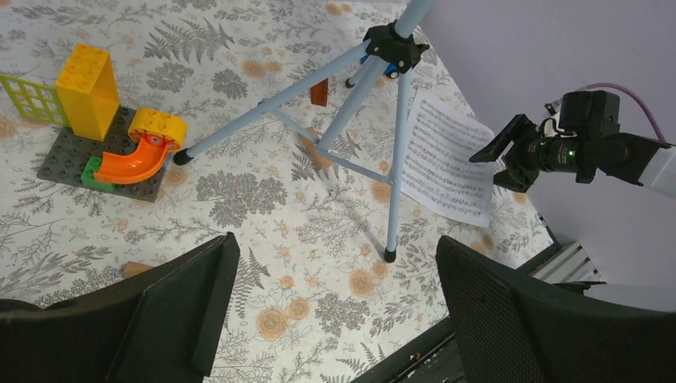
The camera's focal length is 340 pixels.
Q: I want to know how far the point at (84, 202) is from the camera. Answer in mm.
A: 413 millimeters.
Q: the depth at the point at (38, 230), in mm?
A: 384 millimeters.
Q: How far is the point at (578, 101) from me, looking through this camera, in mm?
A: 502 millimeters.
